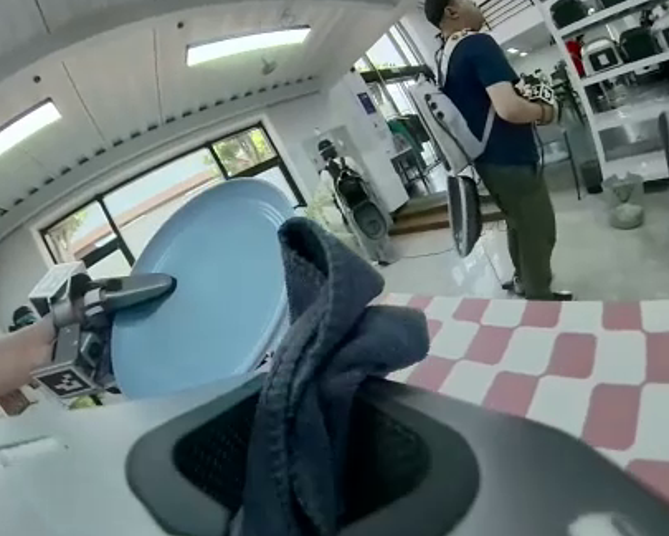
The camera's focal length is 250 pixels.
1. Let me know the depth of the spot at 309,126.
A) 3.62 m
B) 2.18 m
A
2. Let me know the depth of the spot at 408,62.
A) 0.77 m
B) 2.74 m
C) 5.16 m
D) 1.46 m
C
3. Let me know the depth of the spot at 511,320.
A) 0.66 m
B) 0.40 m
B
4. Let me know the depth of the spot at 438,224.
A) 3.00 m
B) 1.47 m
A
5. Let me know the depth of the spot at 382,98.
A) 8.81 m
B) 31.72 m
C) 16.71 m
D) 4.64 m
D
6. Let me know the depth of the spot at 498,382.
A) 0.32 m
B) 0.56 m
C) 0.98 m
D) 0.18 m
A
